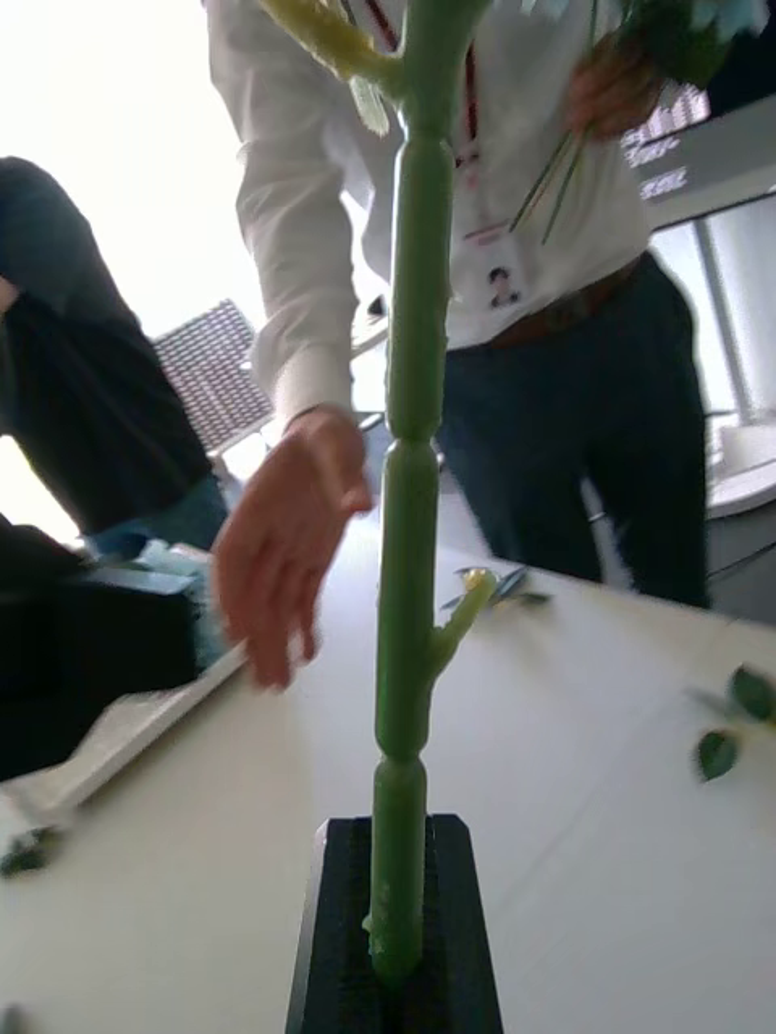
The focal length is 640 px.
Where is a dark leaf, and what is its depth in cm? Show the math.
Pixel: (718, 752)
Edge pixels: (717, 731), (717, 776)
Apparent size = 776 - 731 = 45 px
Actual size: about 3.3 cm
Distance from the camera = focal length * actual size / apparent size = 640 * 3.3 / 45 = 46.9 cm
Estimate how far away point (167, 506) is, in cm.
132.3
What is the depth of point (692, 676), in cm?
52.6
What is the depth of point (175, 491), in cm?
132.5
